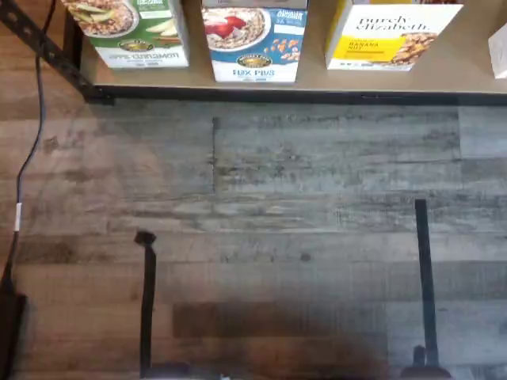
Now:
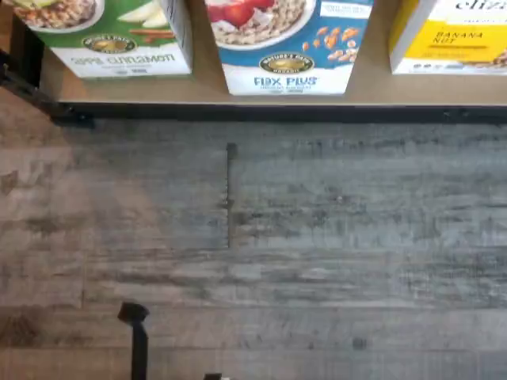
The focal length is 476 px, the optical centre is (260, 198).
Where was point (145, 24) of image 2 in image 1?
[162, 34]
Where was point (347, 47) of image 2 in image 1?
[292, 51]
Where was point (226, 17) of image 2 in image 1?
[216, 32]
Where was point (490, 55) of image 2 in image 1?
[388, 57]
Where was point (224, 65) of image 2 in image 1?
[213, 61]
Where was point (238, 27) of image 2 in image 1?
[223, 37]
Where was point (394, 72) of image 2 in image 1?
[328, 68]
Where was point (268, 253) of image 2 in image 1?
[242, 196]
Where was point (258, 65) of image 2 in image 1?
[236, 61]
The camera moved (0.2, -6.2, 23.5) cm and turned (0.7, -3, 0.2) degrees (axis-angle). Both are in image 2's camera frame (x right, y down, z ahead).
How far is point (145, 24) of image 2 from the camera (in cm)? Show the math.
In image 1: (162, 34)
Lens distortion: small
With the camera's turn undone = (162, 34) rotated by (-0.7, 3, -0.2) degrees = (188, 42)
Shift in x = 188 − 145 = 43 px
Pixels from centre = 188 − 260 = -72 px
Depth = (focal length × move right − pixels from centre × move ahead) ÷ shift = (476 × 0.2 − (-72) × 23.5) ÷ 43 = (95.2 − (-1692)) ÷ 43 = 1787.2 ÷ 43 = 41.6 cm
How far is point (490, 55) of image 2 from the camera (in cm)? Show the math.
In image 1: (388, 57)
Lens distortion: small
With the camera's turn undone = (388, 57) rotated by (-0.7, 3, -0.2) degrees = (414, 61)
Shift in x = 414 − 490 = -76 px
Pixels from centre = 414 − 260 = 154 px
Depth = (focal length × move right − pixels from centre × move ahead) ÷ shift = (476 × 0.2 − 154 × 23.5) ÷ (-76) = (95.2 − 3619) ÷ (-76) = -3523.8 ÷ (-76) = 46.4 cm
